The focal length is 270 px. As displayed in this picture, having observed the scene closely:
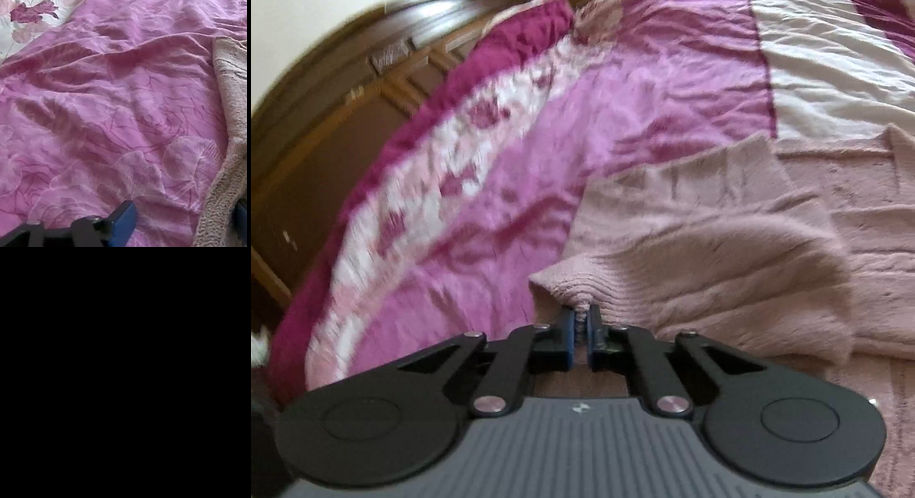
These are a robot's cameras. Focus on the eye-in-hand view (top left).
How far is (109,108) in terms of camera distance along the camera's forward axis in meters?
0.236

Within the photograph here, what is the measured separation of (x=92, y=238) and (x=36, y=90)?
0.217 m

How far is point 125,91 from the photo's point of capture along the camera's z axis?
0.828 feet

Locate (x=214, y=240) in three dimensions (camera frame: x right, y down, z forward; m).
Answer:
(0.045, 0.061, 0.125)

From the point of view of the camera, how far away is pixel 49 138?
218 mm

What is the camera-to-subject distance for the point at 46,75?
29.2 cm

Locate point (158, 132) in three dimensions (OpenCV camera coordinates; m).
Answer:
(0.027, 0.007, 0.207)

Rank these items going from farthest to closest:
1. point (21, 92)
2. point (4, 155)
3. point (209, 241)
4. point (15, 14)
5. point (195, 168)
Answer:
1. point (15, 14)
2. point (21, 92)
3. point (4, 155)
4. point (195, 168)
5. point (209, 241)

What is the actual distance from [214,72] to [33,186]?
19.6 cm

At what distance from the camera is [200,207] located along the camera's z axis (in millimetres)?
150

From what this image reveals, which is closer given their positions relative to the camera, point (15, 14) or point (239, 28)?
point (239, 28)

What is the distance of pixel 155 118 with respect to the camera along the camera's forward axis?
0.219 metres

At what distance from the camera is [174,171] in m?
0.175

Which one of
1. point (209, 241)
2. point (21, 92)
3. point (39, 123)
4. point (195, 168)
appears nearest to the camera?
point (209, 241)

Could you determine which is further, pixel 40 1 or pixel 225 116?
pixel 40 1

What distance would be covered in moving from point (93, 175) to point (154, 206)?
4.9 centimetres

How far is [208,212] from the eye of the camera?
0.455 feet

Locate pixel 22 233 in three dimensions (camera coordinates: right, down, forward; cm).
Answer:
(-3.9, 3.9, 8.9)

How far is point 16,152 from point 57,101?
0.061 metres

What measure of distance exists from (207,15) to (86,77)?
223 millimetres

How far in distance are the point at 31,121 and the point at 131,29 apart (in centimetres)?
18.9

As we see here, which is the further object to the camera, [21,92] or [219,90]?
[21,92]

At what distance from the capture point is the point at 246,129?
18.0cm
